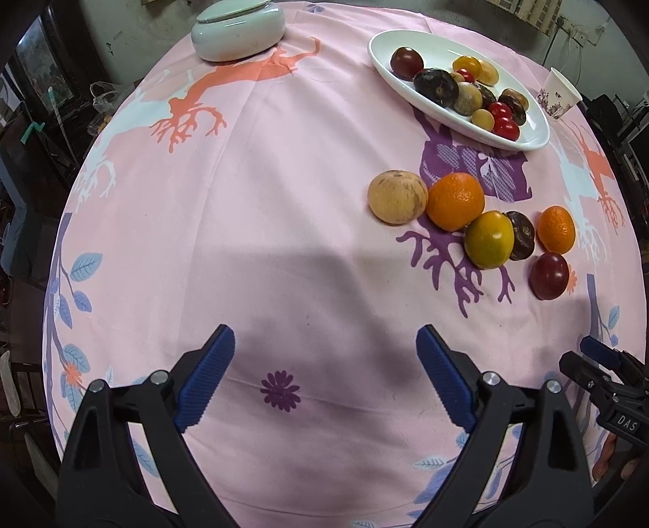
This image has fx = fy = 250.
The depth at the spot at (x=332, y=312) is 16 centimeters.
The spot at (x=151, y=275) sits 16 centimeters from the camera.
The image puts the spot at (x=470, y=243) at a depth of 16 centimeters.
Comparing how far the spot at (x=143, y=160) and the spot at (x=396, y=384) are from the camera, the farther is the spot at (x=143, y=160).
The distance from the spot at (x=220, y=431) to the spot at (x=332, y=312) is 12 centimeters.
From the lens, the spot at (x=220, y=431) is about 13 centimeters away.
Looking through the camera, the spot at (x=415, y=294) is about 16 centimeters away.
